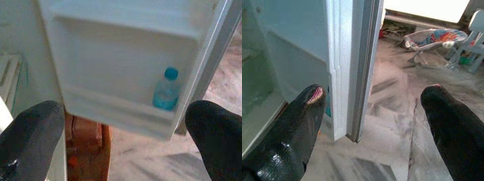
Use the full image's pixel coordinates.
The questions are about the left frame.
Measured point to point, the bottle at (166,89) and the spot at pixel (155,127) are 5 inches apart.
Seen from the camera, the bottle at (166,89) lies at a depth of 18 inches.
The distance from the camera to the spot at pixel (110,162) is 33 inches.
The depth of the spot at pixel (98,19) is 16 inches.
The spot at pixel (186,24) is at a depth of 15 inches.
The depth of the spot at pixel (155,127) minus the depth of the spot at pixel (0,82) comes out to 3 inches.
